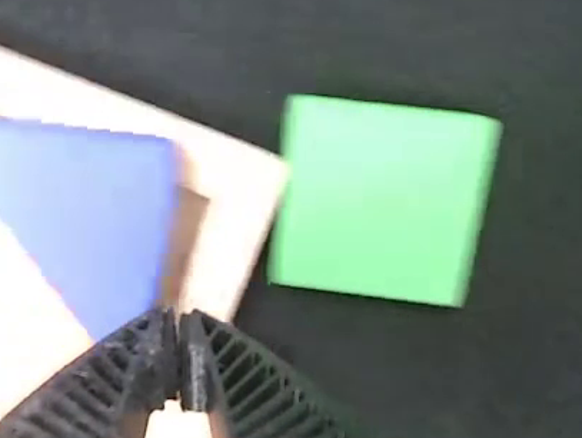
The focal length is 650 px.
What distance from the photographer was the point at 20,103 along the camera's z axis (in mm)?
117

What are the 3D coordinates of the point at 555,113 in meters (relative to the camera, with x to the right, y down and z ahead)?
(0.050, -0.020, 0.133)

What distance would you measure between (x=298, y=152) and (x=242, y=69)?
0.065 feet

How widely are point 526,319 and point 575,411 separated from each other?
0.084ft

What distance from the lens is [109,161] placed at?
11.5 cm

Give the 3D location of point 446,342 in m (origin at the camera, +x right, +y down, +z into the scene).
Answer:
(0.033, 0.027, 0.143)

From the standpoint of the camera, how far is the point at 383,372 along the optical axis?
14.3cm

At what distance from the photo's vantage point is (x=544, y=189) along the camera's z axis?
0.137m

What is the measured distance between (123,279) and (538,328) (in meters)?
0.088

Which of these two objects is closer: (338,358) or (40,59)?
(40,59)

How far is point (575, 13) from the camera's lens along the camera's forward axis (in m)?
0.129

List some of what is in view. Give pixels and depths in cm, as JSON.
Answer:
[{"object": "green square", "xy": [382, 201], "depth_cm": 12.3}]

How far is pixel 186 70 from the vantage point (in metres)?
0.124

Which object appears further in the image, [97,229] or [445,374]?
[445,374]

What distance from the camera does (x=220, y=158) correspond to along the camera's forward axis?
120 millimetres

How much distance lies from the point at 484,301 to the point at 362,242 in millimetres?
34

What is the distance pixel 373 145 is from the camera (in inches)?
4.76
